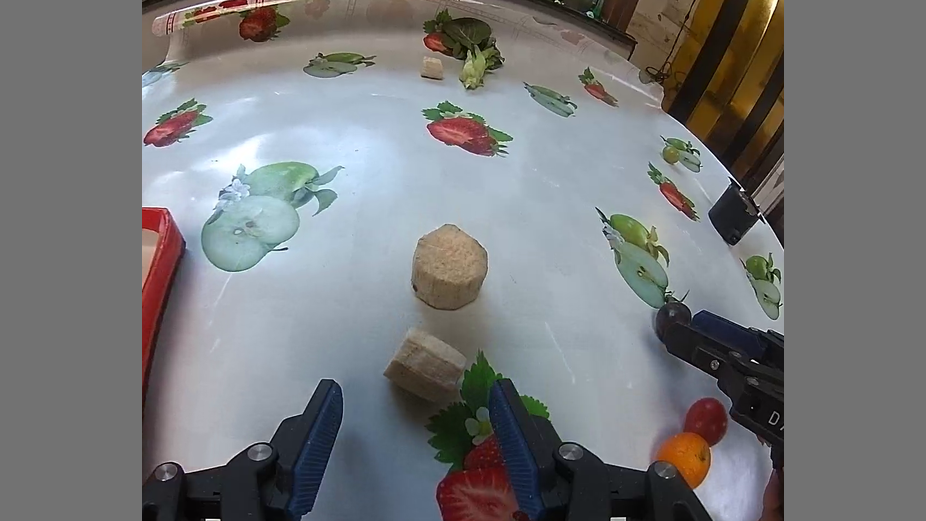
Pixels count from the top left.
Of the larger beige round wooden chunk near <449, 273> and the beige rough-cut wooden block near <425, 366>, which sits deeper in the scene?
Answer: That's the larger beige round wooden chunk.
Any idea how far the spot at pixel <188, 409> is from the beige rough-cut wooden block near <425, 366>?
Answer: Roughly 0.107 m.
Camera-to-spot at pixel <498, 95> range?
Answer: About 0.355 m from the camera.
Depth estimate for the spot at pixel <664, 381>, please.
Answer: I'd say 0.177 m.
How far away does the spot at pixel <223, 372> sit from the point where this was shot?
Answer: About 0.113 m from the camera.
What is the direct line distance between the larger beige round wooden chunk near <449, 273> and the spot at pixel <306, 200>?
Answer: About 0.105 m, straight-line.
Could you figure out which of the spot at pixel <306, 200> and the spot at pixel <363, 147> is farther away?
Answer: The farther one is the spot at pixel <363, 147>.
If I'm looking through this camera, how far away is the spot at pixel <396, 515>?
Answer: Depth: 0.100 m.
